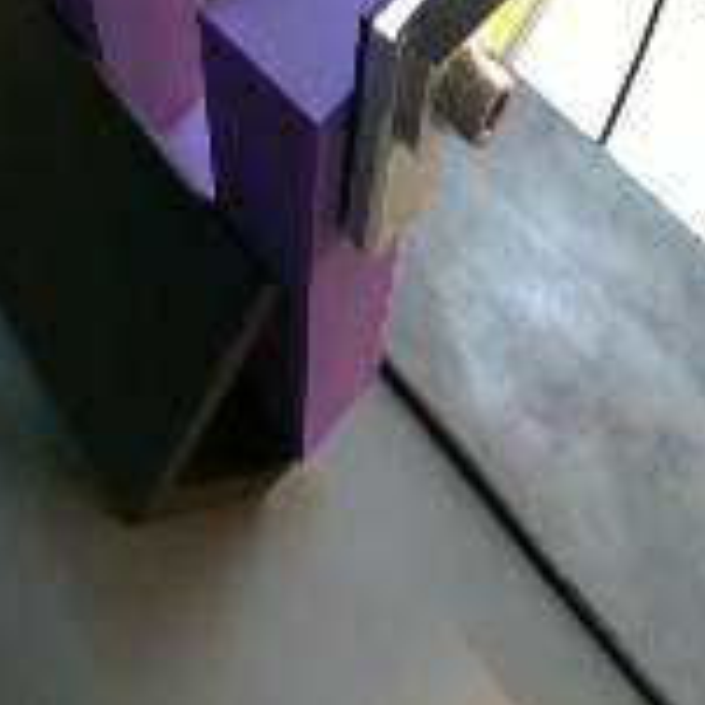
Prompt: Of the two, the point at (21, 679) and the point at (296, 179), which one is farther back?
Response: Of the two, the point at (21, 679) and the point at (296, 179), the farther is the point at (296, 179).

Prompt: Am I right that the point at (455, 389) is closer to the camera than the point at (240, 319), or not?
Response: No

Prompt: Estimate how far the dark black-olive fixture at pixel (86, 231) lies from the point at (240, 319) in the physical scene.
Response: From the point at (240, 319) to the dark black-olive fixture at pixel (86, 231) it is 4.3 centimetres.

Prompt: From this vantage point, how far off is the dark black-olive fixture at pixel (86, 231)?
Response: Measured from the camera, the dark black-olive fixture at pixel (86, 231) is 15.5 centimetres away.

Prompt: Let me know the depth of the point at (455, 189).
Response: The picture puts the point at (455, 189) at a depth of 43.4 centimetres.

